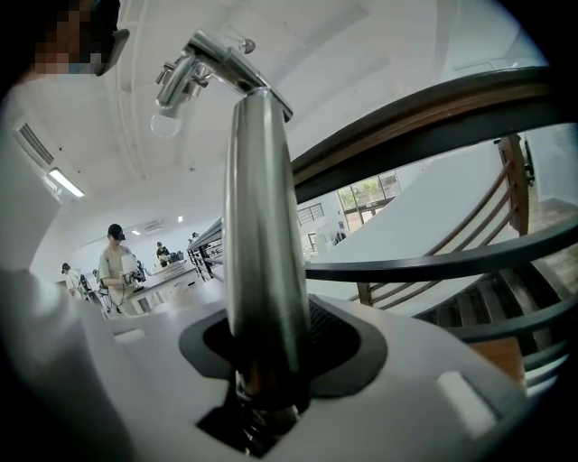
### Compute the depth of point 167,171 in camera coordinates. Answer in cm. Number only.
323.4

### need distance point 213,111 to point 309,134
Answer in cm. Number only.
297.9

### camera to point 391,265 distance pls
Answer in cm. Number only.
19.5

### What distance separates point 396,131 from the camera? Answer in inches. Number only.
4.5

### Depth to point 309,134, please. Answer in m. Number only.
3.974

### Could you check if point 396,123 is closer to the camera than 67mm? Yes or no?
No.

